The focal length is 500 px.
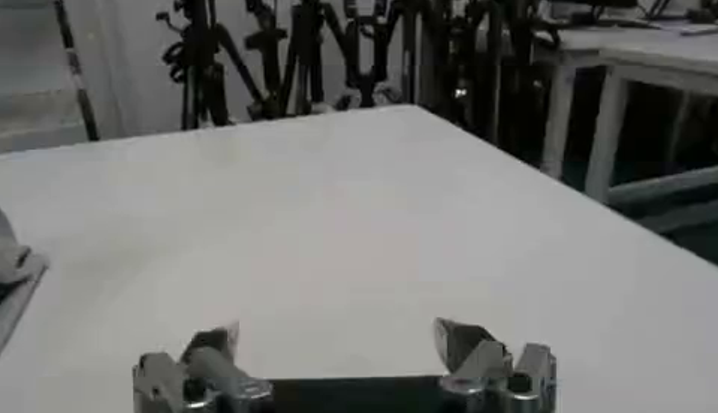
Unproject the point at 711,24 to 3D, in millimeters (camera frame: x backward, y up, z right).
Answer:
(-1484, 513, 997)

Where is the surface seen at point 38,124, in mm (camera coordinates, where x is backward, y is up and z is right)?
(-1004, 172, -674)

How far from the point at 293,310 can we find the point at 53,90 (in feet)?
4.093

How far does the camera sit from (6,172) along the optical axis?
1.766 ft

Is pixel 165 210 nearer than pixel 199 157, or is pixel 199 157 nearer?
pixel 165 210

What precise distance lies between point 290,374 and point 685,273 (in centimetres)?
25.4

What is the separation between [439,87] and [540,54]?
0.296 metres

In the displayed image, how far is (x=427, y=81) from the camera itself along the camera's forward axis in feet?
4.409

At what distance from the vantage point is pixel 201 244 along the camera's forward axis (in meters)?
0.372

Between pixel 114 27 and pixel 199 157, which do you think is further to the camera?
pixel 114 27

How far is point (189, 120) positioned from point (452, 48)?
0.685m

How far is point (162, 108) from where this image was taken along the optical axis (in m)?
1.449

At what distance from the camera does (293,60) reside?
1222 mm

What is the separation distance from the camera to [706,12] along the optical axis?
63.16 inches

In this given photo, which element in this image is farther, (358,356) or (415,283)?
(415,283)

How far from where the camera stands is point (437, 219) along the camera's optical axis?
0.398 metres

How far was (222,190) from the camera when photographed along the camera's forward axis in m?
0.467

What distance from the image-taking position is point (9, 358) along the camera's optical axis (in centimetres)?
25.7

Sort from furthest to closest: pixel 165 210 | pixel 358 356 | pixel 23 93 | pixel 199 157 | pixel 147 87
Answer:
pixel 147 87 → pixel 23 93 → pixel 199 157 → pixel 165 210 → pixel 358 356

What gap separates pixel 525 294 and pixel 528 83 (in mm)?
1123

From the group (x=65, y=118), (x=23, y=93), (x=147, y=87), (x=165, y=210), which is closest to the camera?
(x=165, y=210)

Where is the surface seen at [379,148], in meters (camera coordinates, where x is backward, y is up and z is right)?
(-0.563, 0.064, 0.022)

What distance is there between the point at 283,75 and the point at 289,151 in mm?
730
